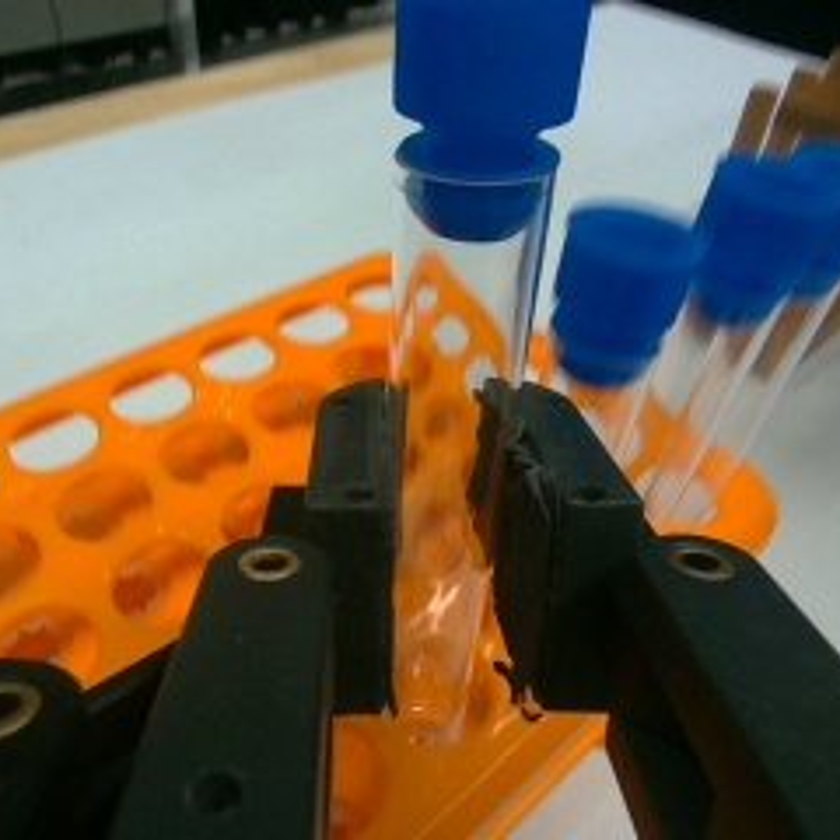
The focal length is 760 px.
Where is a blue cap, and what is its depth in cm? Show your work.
Location: (631, 253)
Edges: (558, 270), (674, 321)
Apparent size = √((674 - 558)² + (321 - 270)²) = 127 px
True size ≈ 1.5 cm
Distance from the camera = focal length × true size / apparent size = 760 × 1.5 / 127 = 9.0 cm
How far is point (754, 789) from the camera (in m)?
0.050
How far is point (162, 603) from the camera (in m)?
0.135
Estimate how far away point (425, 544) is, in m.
0.083
